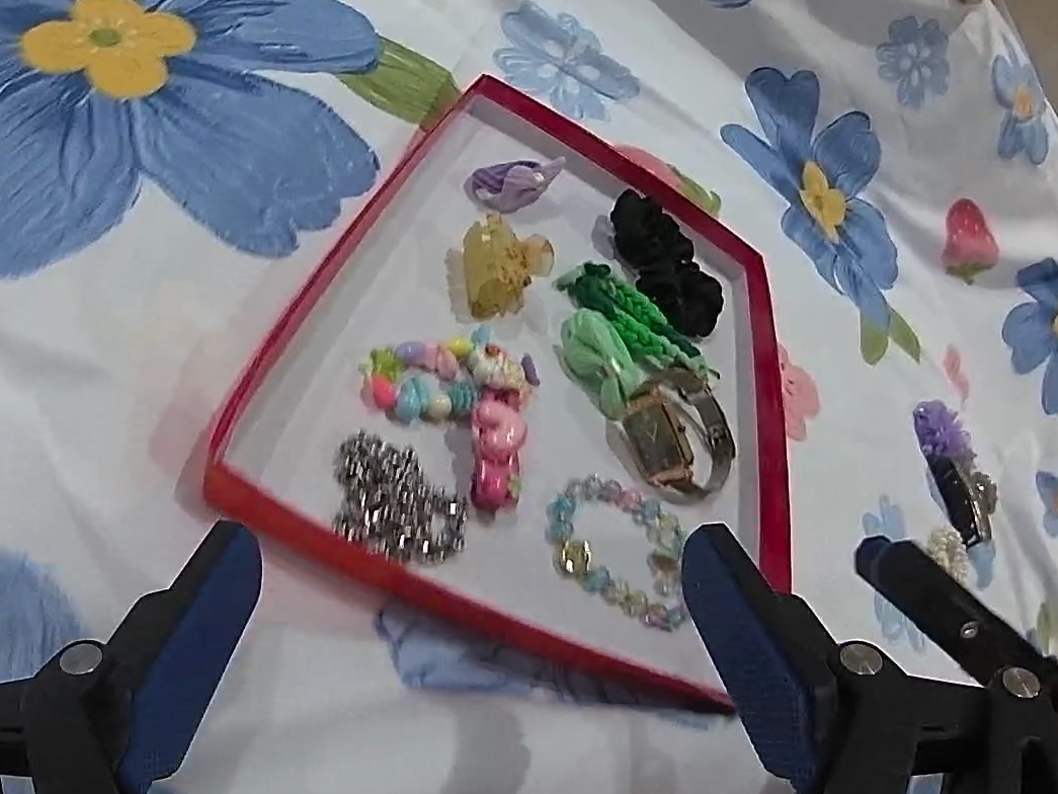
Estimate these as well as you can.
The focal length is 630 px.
Query: What is the true 3D distance from the black scrunchie near x=649, y=239 to the purple hair clip near x=513, y=184?
Result: The direct distance between the black scrunchie near x=649, y=239 and the purple hair clip near x=513, y=184 works out to 3.2 inches.
Query: What depth would a depth sensor at the camera report for the red-rimmed tray near x=390, y=281?
Result: The estimated depth of the red-rimmed tray near x=390, y=281 from the camera is 9.5 inches.
Query: Measure the flowered bedsheet near x=30, y=135 to the red-rimmed tray near x=390, y=281, straight line.
Result: Measured point to point, the flowered bedsheet near x=30, y=135 and the red-rimmed tray near x=390, y=281 are 6.1 inches apart.
Query: Give me a length estimate for the black scrunchie near x=649, y=239.
Result: End to end, the black scrunchie near x=649, y=239 spans about 3.5 inches.
Query: Depth comparison between the black scrunchie near x=649, y=239 and the flowered bedsheet near x=30, y=135: which is farther?
Result: Between the black scrunchie near x=649, y=239 and the flowered bedsheet near x=30, y=135, the greater distance from the camera belongs to the black scrunchie.
